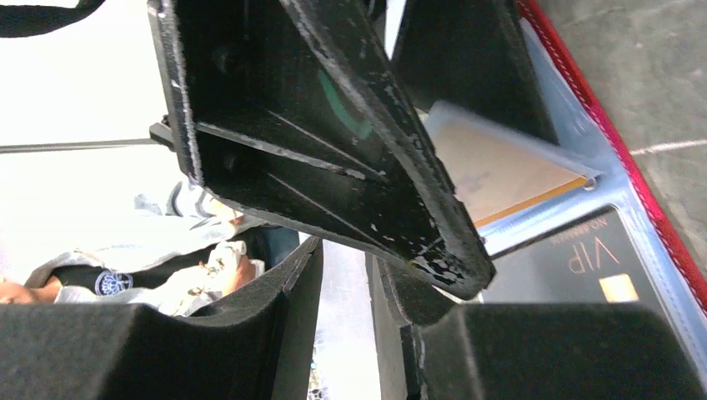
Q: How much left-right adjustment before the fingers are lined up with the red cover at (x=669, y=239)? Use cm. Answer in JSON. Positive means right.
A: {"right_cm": 10.1}
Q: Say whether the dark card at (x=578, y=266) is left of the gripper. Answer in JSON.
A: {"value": false}
